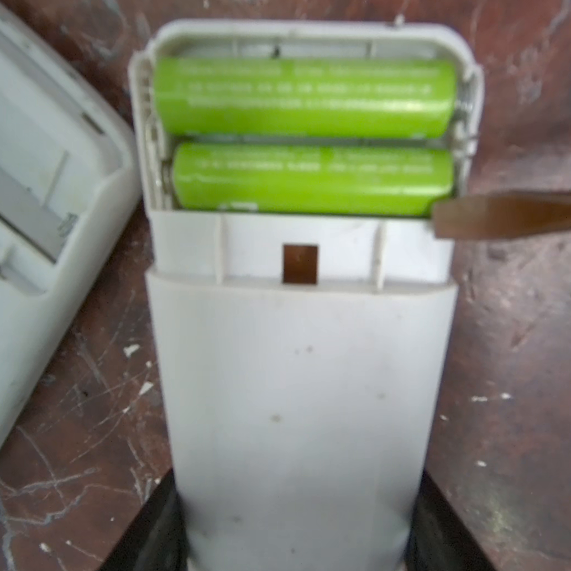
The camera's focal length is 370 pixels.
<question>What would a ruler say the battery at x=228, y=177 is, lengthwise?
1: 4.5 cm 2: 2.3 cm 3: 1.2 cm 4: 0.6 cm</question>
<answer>1: 4.5 cm</answer>
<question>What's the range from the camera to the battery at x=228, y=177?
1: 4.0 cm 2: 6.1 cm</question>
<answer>2: 6.1 cm</answer>
